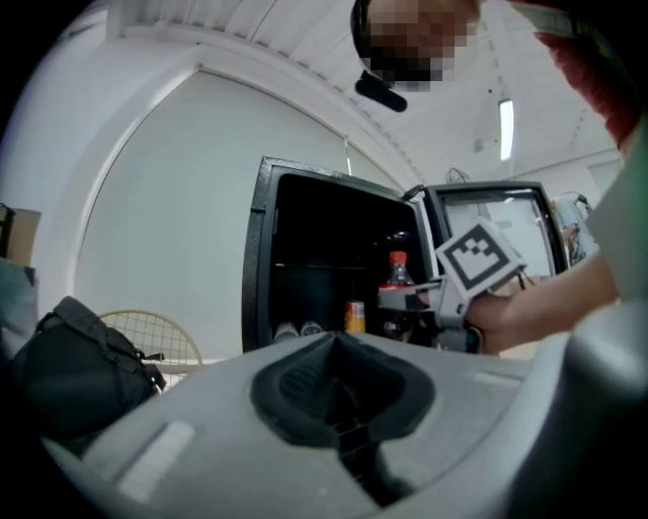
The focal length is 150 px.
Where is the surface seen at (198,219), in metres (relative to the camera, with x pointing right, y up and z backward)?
(-0.602, 0.175, -0.583)

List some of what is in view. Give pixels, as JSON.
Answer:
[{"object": "ceiling strip light", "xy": [505, 128]}]

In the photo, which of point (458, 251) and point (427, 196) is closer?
point (458, 251)

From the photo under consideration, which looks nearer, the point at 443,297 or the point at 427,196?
the point at 443,297

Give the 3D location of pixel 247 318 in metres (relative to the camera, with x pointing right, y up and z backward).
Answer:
(-0.103, -0.081, -0.177)

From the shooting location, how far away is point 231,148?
2.339ft

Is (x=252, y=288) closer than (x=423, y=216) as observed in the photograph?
Yes

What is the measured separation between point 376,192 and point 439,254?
0.217 m

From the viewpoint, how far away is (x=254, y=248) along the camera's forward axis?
20.1 centimetres

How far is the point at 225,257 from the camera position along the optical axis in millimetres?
647

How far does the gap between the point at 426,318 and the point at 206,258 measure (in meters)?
0.806

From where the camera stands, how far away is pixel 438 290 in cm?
15.8

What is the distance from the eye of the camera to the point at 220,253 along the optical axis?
635 millimetres

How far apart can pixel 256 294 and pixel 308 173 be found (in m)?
0.225

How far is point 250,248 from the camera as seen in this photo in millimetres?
198

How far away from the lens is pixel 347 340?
0.299 ft

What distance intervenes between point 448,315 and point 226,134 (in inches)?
49.46

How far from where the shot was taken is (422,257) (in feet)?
1.022
